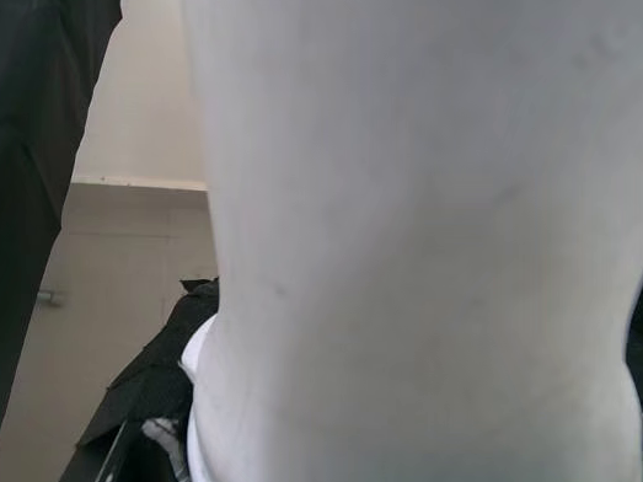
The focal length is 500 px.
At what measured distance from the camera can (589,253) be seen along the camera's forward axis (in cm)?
6.3

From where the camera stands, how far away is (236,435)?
6.1cm

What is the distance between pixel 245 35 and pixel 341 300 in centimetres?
3.5

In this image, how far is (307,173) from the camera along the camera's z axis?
60 mm

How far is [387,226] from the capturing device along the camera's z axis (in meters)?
0.058

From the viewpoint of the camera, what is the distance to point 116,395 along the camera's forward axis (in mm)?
67

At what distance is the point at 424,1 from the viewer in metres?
0.051

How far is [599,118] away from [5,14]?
35.2 cm

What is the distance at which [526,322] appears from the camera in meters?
0.061

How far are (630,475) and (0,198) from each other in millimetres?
266

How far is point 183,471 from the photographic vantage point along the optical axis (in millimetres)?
62

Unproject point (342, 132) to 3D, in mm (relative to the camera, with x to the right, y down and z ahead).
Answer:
(2, -13, 58)

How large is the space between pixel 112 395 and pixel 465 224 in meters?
0.050

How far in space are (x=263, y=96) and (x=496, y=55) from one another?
28mm

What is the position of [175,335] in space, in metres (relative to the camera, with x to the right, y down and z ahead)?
(-0.022, 0.014, 0.076)

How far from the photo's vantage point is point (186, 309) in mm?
83

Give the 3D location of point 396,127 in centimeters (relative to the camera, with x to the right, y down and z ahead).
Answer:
(0.8, -1.3, 5.5)

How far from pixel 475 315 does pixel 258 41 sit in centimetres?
4.2
